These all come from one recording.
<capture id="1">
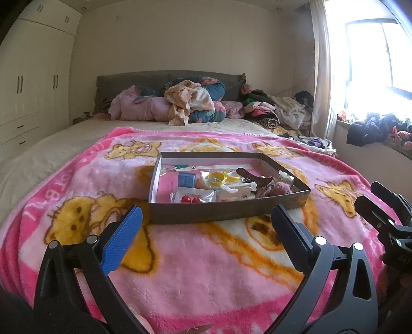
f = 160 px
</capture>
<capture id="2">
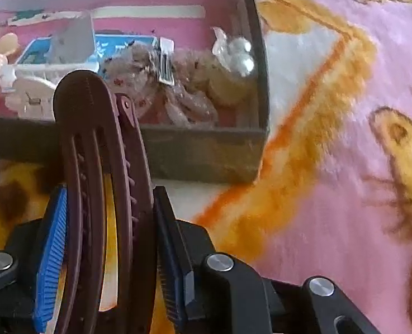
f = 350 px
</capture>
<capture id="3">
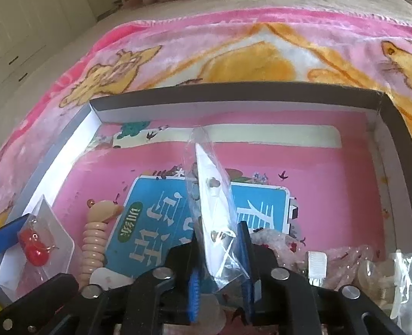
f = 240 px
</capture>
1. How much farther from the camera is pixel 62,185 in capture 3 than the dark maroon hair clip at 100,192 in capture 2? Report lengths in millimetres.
108
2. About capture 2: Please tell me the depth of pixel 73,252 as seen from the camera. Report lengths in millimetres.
96
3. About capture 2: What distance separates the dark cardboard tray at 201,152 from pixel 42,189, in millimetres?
90
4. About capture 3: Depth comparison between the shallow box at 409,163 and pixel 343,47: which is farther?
pixel 343,47
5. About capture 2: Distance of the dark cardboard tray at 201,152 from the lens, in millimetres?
167
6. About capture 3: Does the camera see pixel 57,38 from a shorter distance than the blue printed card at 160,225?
no
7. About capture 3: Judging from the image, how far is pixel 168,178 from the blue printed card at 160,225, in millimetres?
40
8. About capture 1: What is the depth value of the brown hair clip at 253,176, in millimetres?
333
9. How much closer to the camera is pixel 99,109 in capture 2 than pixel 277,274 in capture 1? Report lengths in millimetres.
36
